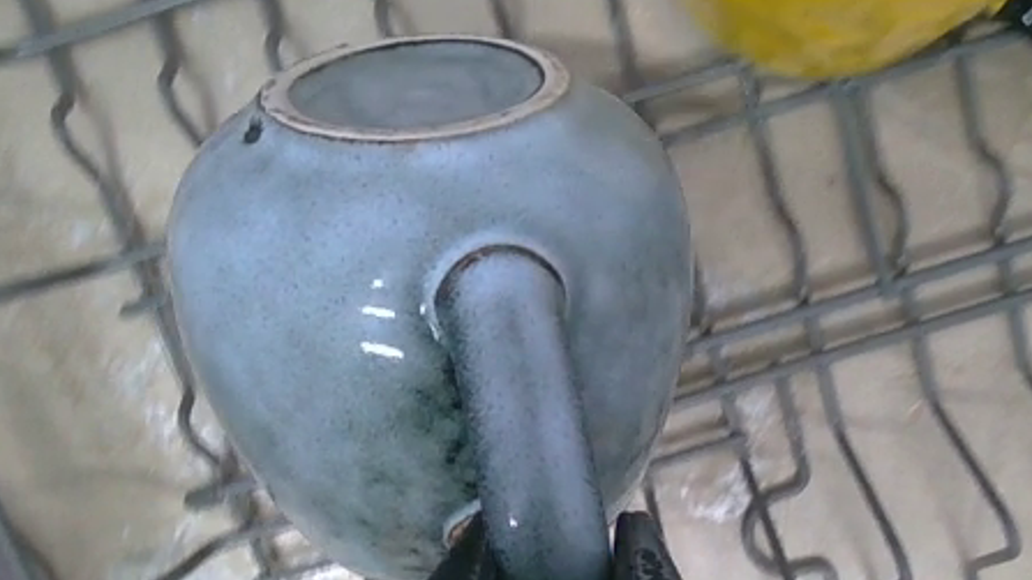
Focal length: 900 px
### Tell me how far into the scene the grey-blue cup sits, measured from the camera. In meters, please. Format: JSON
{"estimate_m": 0.135}

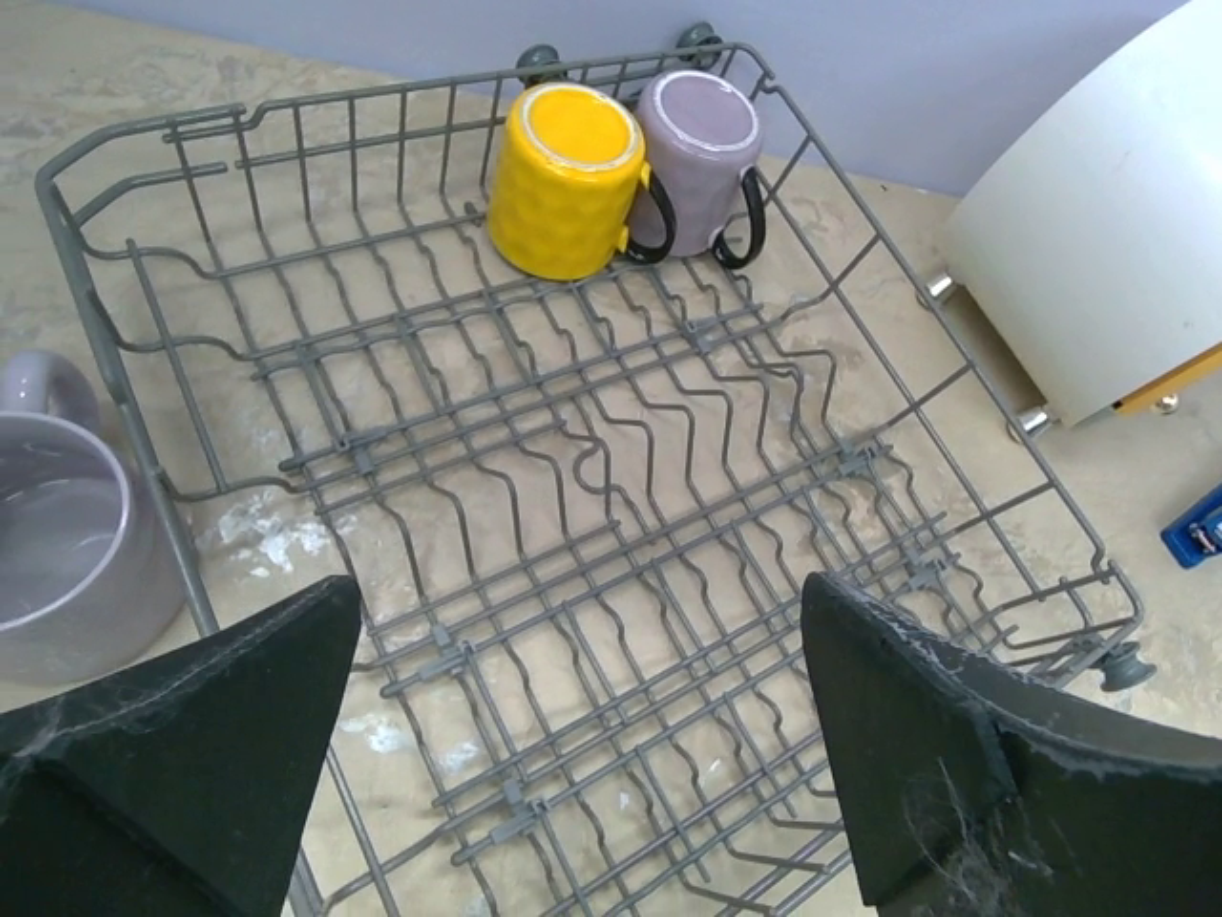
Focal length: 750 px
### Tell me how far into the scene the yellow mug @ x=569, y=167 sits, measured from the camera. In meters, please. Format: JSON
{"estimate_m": 0.411}

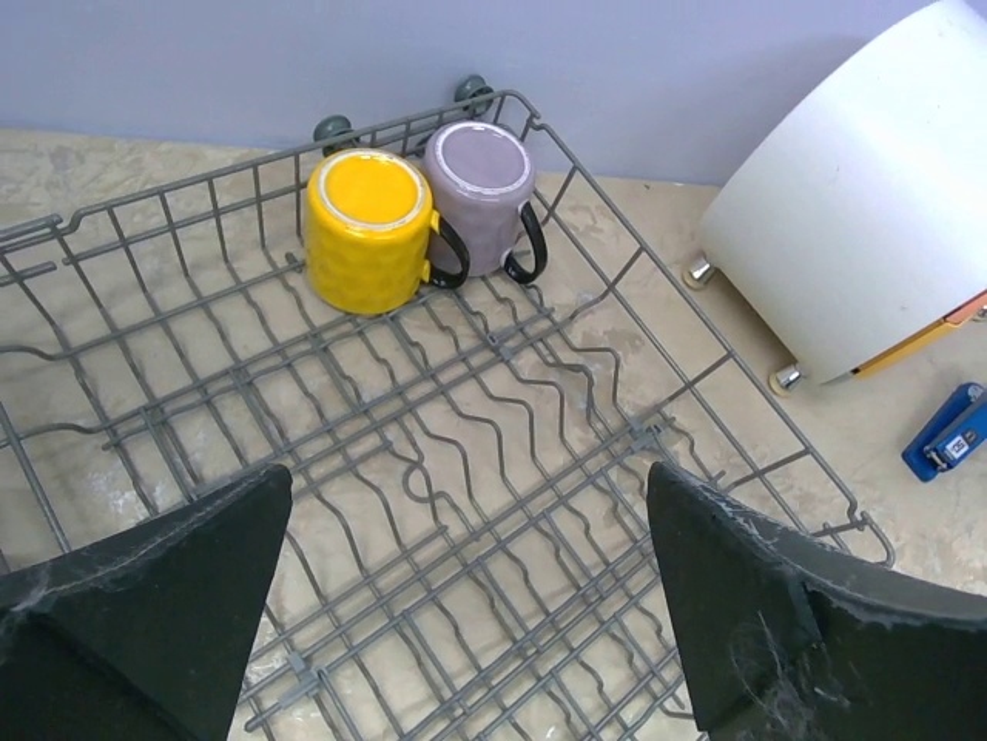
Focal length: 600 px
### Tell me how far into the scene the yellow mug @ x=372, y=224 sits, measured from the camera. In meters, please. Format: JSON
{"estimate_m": 0.381}

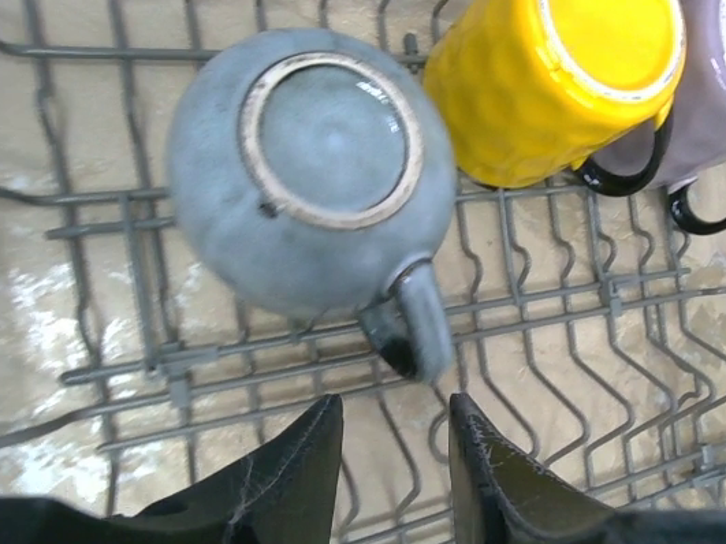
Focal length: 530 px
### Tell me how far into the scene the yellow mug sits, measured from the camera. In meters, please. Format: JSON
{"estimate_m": 0.190}

